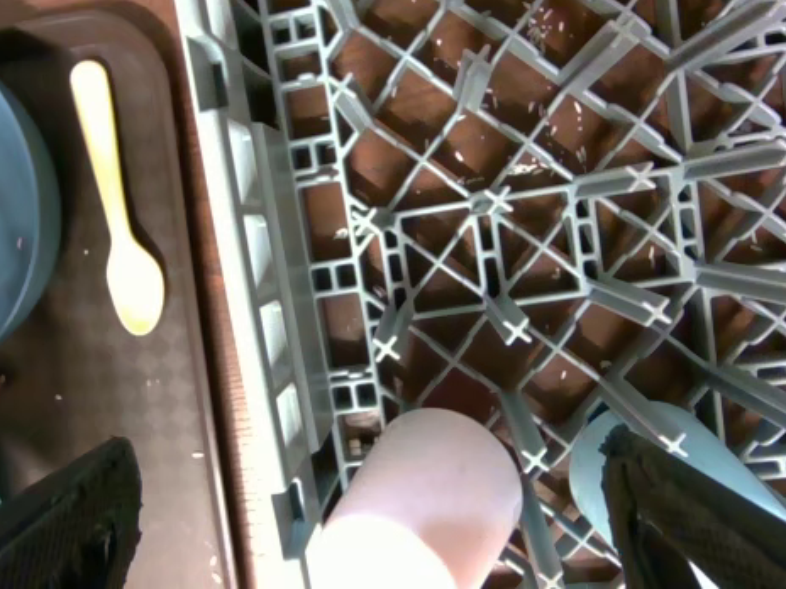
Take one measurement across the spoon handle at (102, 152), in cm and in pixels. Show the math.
Actual size ~ 10.3 cm
Edges: (85, 62), (120, 238)
Size in pixels = sqrt((120 - 85)**2 + (238 - 62)**2) = 179 px
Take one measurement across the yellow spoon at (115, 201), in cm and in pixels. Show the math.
Actual size ~ 16.1 cm
Edges: (81, 63), (148, 333)
Size in pixels = sqrt((148 - 81)**2 + (333 - 63)**2) = 278 px
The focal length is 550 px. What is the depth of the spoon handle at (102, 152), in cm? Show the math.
Depth = focal length * actual size / size in pixels = 550 * 10.3 / 179 = 31.6 cm
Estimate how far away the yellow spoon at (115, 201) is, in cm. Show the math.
Depth = focal length * actual size / size in pixels = 550 * 16.1 / 278 = 31.9 cm
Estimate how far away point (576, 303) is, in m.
0.287
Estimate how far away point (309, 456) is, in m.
0.264
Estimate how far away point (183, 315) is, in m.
0.328
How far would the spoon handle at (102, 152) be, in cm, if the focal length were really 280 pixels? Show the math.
Depth = focal length * actual size / size in pixels = 280 * 10.3 / 179 = 16.1 cm
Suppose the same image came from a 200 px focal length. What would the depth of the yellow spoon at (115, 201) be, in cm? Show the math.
Depth = focal length * actual size / size in pixels = 200 * 16.1 / 278 = 11.6 cm
